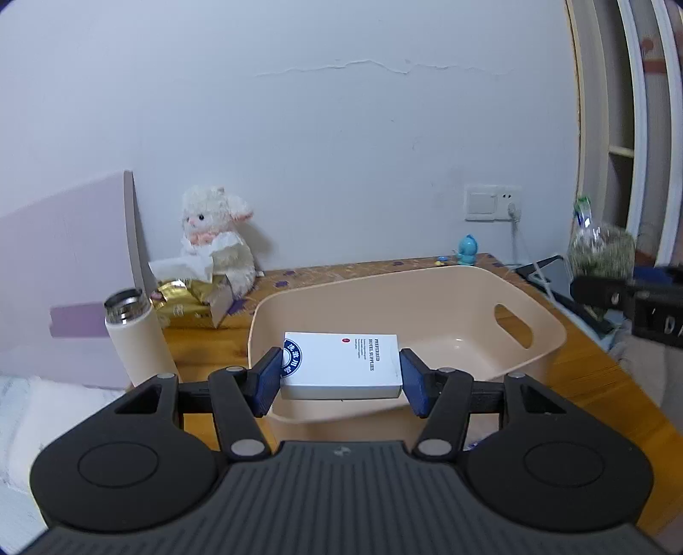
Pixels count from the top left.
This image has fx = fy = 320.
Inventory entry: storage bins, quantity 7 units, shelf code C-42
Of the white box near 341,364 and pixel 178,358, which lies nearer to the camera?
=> The white box near 341,364
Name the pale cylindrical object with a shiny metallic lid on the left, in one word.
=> Flask
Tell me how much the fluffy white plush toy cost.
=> I can't tell the plush toy's price from a photo.
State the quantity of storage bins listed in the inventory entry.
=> 7 units
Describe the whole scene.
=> A black two-jawed gripper holds a small white box in front of a beige plastic bin on a wooden table. Around the bin are a pale flask, a gold tissue pack, a white plush toy and a small blue figurine. Behind the table is a plain pale wall with an electrical outlet.
